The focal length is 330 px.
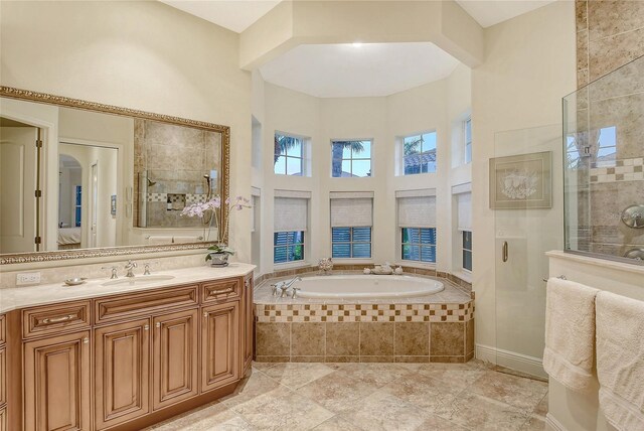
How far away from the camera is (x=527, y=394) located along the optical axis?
2420 millimetres

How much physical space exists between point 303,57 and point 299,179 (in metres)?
1.52

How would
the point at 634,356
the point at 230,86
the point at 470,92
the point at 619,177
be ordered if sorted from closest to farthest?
the point at 634,356 < the point at 619,177 < the point at 230,86 < the point at 470,92

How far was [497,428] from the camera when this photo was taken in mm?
2031

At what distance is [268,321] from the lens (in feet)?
9.70

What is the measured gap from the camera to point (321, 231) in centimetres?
457

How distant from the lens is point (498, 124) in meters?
2.95

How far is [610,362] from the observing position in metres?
1.36

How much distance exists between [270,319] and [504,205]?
2.32m

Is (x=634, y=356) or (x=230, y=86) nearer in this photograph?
(x=634, y=356)

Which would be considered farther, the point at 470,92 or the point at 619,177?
the point at 470,92

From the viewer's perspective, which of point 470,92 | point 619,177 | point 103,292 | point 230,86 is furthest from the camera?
point 470,92

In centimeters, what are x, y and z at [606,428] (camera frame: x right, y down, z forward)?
(134, 100, 154)

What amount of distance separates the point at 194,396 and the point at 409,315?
182 centimetres

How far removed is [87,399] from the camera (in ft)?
5.86

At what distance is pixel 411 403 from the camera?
2.31 m

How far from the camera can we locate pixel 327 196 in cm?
459

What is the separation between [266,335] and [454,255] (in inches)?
94.6

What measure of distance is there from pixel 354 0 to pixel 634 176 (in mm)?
2318

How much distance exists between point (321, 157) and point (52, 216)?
3.13 metres

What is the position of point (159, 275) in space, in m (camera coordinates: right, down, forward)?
(-1.17, 0.43, 2.34)

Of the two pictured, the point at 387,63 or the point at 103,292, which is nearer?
the point at 103,292

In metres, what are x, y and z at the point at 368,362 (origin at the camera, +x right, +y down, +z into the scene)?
(0.42, 1.31, 2.92)
